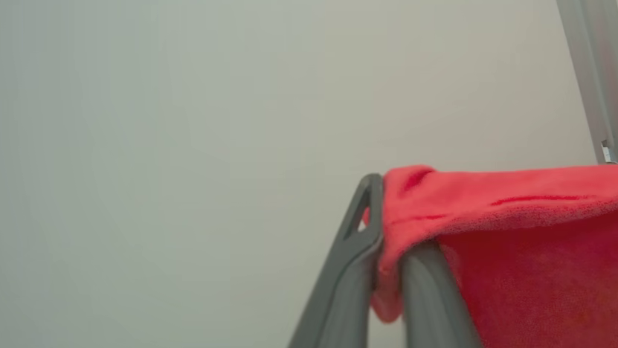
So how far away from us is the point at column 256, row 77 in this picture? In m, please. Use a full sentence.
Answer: The z-distance from the camera to the point at column 256, row 77 is 0.325 m.
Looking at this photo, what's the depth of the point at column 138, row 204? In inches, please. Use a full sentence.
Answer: The point at column 138, row 204 sits 13.5 in from the camera.
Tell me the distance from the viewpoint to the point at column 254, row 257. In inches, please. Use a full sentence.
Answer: The depth of the point at column 254, row 257 is 14.0 in.
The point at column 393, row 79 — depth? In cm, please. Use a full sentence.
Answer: The distance between the lens and the point at column 393, row 79 is 32.6 cm.
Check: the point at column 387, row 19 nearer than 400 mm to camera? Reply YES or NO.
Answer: YES
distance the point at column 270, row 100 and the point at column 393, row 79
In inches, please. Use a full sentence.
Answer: The real-world distance between the point at column 270, row 100 and the point at column 393, row 79 is approximately 4.5 in.
